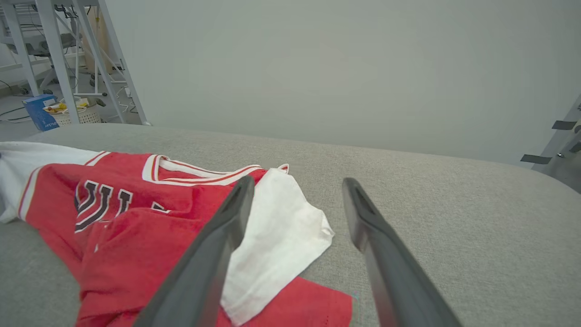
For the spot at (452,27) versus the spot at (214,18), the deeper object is the spot at (214,18).
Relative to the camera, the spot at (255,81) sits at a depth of 0.607 metres.
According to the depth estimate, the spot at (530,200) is 0.286 metres from the camera.
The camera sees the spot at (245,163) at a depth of 0.340 metres.
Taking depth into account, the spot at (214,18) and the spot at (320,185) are 0.516 metres apart.
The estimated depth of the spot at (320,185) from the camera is 0.295 metres.
